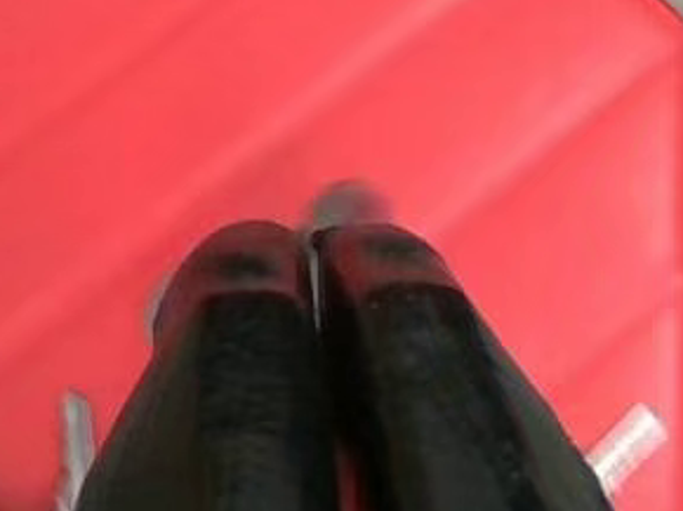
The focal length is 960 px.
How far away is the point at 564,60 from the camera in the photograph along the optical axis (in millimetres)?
257

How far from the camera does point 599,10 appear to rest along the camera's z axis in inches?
10.25

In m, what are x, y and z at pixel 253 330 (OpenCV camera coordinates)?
(-0.006, 0.005, 0.065)

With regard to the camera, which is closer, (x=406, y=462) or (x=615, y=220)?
(x=406, y=462)

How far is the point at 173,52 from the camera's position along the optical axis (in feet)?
0.845

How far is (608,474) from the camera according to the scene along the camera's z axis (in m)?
0.228

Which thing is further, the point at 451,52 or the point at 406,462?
the point at 451,52

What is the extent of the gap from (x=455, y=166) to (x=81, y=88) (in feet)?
0.338

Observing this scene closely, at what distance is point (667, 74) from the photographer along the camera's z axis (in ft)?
0.830

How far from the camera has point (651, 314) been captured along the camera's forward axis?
0.239m

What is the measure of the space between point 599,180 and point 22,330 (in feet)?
0.497

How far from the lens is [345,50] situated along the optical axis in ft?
0.845

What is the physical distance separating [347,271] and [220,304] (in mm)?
14

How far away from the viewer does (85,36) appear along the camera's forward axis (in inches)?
10.20

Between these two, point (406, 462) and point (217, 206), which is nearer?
point (406, 462)

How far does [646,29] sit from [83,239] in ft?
0.524

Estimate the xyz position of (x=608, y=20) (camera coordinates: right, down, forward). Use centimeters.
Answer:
(7.1, -6.3, 26.0)

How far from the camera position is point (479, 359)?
6.6cm

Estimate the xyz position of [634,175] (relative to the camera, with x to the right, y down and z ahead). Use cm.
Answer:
(7.4, -2.1, 24.9)

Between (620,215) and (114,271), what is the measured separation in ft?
0.424
